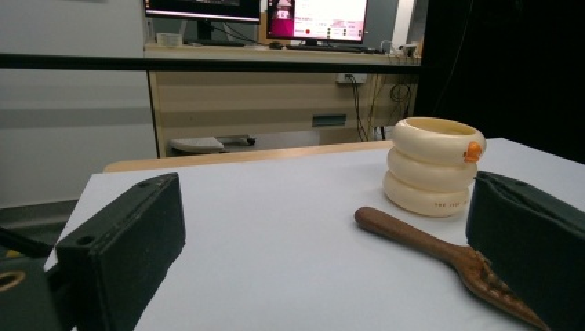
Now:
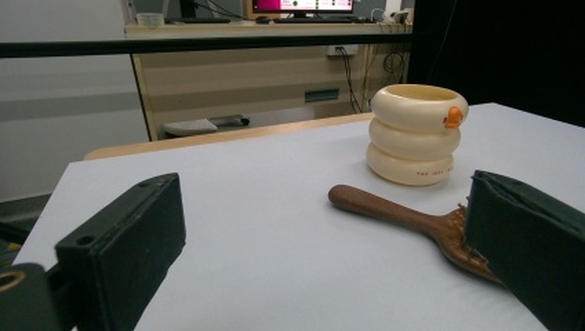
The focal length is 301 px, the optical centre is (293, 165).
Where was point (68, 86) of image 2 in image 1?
[84, 97]
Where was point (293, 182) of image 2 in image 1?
[311, 206]
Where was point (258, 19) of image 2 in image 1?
[272, 45]
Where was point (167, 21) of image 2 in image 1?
[185, 41]
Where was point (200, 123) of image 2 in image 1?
[207, 141]
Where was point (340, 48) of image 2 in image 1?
[349, 76]
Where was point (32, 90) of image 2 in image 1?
[49, 100]
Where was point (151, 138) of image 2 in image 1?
[159, 153]
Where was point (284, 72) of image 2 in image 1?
[294, 96]
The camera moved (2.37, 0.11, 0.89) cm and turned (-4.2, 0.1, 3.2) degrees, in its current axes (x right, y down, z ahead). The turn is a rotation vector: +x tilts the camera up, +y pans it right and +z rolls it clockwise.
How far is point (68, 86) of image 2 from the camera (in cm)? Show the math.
Match in image 1: (84, 97)
Lens distortion: small
Without the rotation = (84, 97) rotated by (4.2, -0.1, -3.2) degrees = (75, 85)
Shift in x = 75 - 68 = 7 px, too small to triangulate
Estimated depth ~ 116.0 cm
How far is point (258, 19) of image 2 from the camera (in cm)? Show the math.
Match in image 1: (272, 45)
Lens distortion: small
Without the rotation = (272, 45) rotated by (4.2, -0.1, -3.2) degrees = (263, 20)
Shift in x = 263 - 258 = 5 px, too small to triangulate
Estimated depth ~ 151.6 cm
